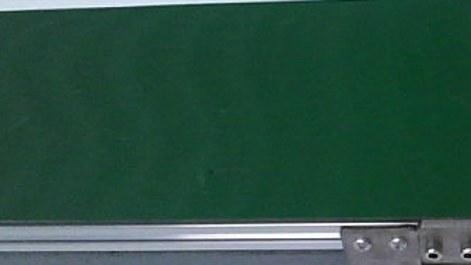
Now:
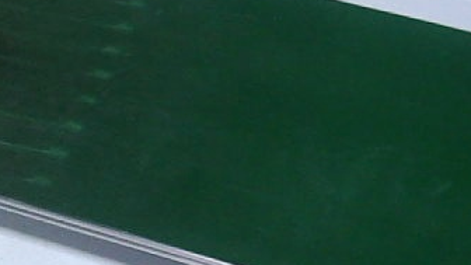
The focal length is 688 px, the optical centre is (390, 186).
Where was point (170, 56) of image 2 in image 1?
[5, 75]
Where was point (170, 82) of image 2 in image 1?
[5, 93]
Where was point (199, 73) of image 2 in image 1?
[33, 81]
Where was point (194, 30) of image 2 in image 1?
[27, 51]
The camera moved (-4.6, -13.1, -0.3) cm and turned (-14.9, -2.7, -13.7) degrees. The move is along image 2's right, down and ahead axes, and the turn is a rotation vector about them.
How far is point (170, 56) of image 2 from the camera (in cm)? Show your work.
Match in image 1: (5, 75)
Lens distortion: small
Corrected for the turn = (5, 75) rotated by (14.9, 2.7, 13.7) degrees = (73, -209)
Parallax in y = -209 − 56 = -265 px
Pixels from centre = -209 − 186 = -395 px
Depth = (focal length × move down − pixels from centre × move ahead) ÷ parallax = (688 × (-13.1) − (-395) × (-0.3)) ÷ (-265) = (-9012.8 − 118.5) ÷ (-265) = -9131.3 ÷ (-265) = 34.5 cm
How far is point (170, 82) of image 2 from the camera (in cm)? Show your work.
Match in image 1: (5, 93)
Lens distortion: small
Corrected for the turn = (5, 93) rotated by (14.9, 2.7, 13.7) degrees = (71, -188)
Parallax in y = -188 − 82 = -270 px
Pixels from centre = -188 − 186 = -374 px
Depth = (focal length × move down − pixels from centre × move ahead) ÷ parallax = (688 × (-13.1) − (-374) × (-0.3)) ÷ (-270) = (-9012.8 − 112.2) ÷ (-270) = -9125 ÷ (-270) = 33.8 cm
